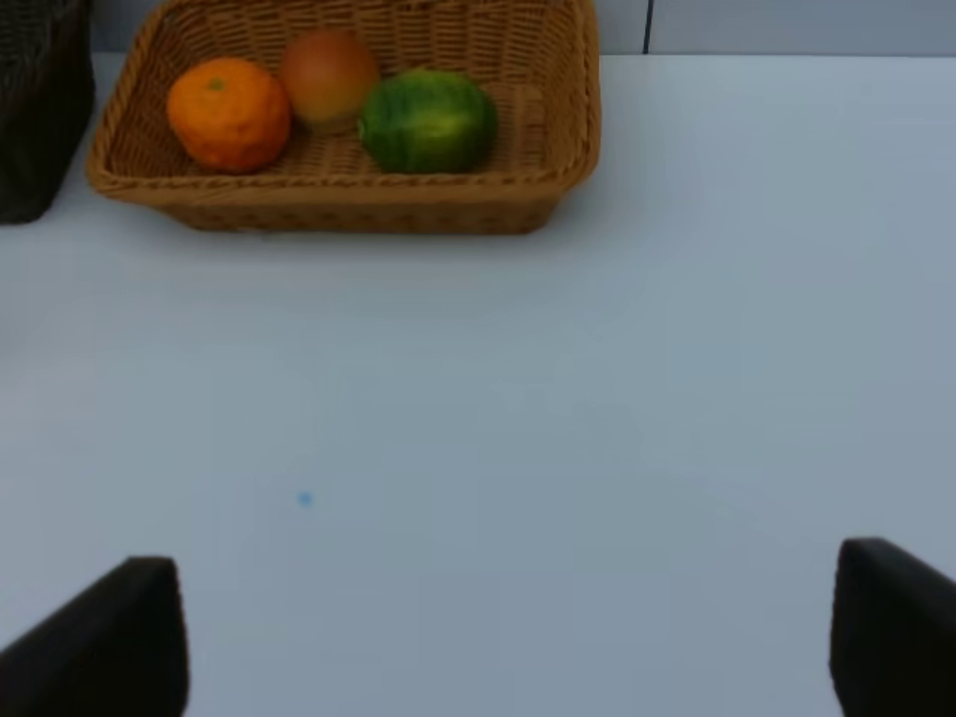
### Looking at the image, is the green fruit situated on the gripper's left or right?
left

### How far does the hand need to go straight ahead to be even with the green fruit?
44.3 cm

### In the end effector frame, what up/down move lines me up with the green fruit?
0.5 cm up

